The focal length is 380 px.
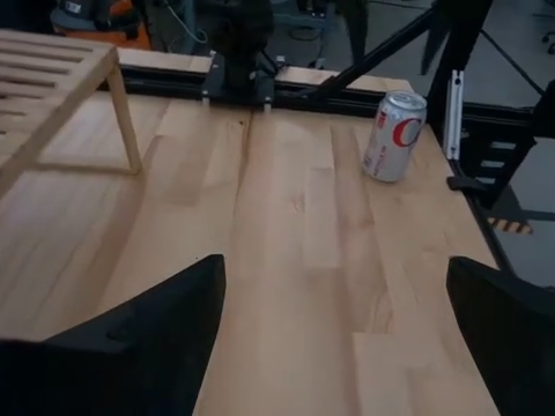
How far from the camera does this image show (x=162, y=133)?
597 millimetres

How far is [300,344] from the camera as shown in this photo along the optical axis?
1.172 ft

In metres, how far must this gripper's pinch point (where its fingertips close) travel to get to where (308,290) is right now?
0.304

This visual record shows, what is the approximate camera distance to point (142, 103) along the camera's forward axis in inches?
25.92

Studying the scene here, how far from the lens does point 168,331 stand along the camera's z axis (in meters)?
0.069

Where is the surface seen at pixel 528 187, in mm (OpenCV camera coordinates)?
(1448, -117, 2020)

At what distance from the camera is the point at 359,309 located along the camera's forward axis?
0.390m

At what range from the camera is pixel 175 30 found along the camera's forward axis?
9.649 feet

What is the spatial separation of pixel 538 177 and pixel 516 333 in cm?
254.4

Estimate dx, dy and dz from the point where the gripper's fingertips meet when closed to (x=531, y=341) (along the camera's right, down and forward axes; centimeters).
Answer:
(3.2, 0.7, -3.7)

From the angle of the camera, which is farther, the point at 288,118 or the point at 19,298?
the point at 288,118

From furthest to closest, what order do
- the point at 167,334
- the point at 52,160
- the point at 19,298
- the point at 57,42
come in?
the point at 52,160
the point at 57,42
the point at 19,298
the point at 167,334

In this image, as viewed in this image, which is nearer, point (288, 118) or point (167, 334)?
point (167, 334)

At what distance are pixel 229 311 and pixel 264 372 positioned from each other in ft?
0.235

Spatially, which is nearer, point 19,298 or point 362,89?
point 19,298

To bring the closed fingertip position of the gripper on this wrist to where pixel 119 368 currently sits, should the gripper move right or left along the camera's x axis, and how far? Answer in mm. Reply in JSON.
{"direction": "left", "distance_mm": 42}

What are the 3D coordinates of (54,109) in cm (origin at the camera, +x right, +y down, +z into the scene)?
(-17.8, -8.0, 31.8)

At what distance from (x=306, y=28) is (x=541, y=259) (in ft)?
8.958

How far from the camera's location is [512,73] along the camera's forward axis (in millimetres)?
3244

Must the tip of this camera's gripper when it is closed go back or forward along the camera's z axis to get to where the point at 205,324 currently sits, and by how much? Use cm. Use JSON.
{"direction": "back", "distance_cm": 2.1}

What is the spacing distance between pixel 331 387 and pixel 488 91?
3249 millimetres

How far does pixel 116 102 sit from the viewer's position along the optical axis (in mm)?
454

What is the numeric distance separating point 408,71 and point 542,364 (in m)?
3.144

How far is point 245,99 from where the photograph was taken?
65.9cm

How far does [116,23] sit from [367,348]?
2.146 metres

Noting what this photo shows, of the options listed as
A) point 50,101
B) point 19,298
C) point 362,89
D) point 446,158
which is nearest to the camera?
point 50,101

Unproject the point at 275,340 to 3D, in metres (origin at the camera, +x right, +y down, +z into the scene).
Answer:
(-0.001, 0.127, 0.360)
